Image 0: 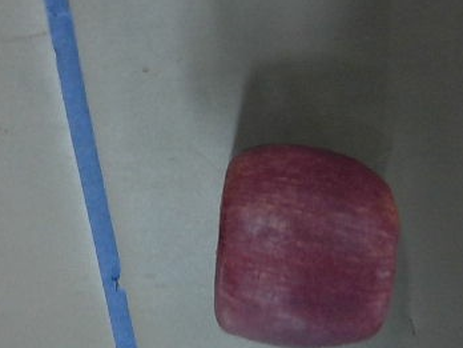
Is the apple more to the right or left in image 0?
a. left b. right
b
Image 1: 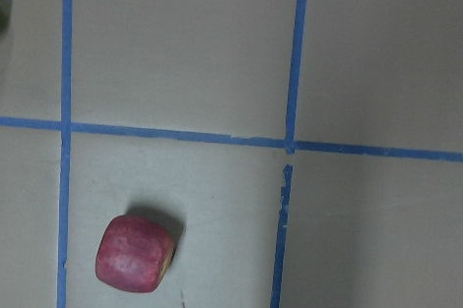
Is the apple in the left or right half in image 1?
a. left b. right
a
